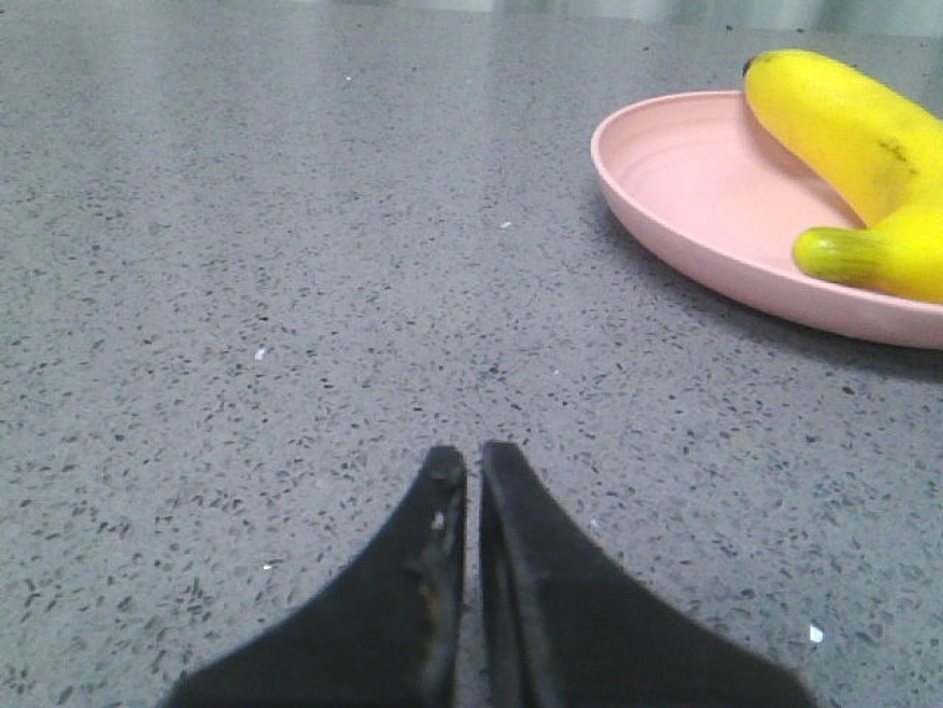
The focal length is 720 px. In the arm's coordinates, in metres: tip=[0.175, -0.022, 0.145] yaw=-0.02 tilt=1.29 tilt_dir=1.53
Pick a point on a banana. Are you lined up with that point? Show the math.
Banana: pixel (862, 148)
Where the gripper would land if lowered vertically: (444, 661)
Gap right in the image ≈ 0.152 m
Gap up in the image ≈ 0.196 m
Image right, in the arm's axes = (cos(yaw), sin(yaw)) = (cos(-0.02), sin(-0.02)) = (1.000, -0.020)
Image up, in the arm's axes = (-sin(yaw), cos(yaw)) = (0.020, 1.000)
Move = gap right × image right + gap up × image up = 0.152 × (1.000, -0.020) + 0.196 × (0.020, 1.000) = (0.156, 0.193) m
New position = tip + move = (0.175, -0.022) + (0.156, 0.193) = (0.331, 0.171) m
Distance to move = √(0.156² + 0.193²) = 0.248 m
Lined up (within 0.02 m)? 0.248 ≥ 0.02, so no
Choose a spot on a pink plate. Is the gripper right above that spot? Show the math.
Pink plate: pixel (693, 186)
Where the gripper would land if lowered vertically: (444, 661)
Gap right in the image ≈ 0.103 m
Gap up in the image ≈ 0.226 m
Image right, in the arm's axes = (cos(yaw), sin(yaw)) = (cos(-0.02), sin(-0.02)) = (1.000, -0.020)
Image up, in the arm's axes = (-sin(yaw), cos(yaw)) = (0.020, 1.000)
Move = gap right × image right + gap up × image up = 0.103 × (1.000, -0.020) + 0.226 × (0.020, 1.000) = (0.108, 0.224) m
New position = tip + move = (0.175, -0.022) + (0.108, 0.224) = (0.283, 0.202) m
Distance to move = √(0.108² + 0.224²) = 0.249 m
Lined up (within 0.02 m)? 0.249 ≥ 0.02, so no
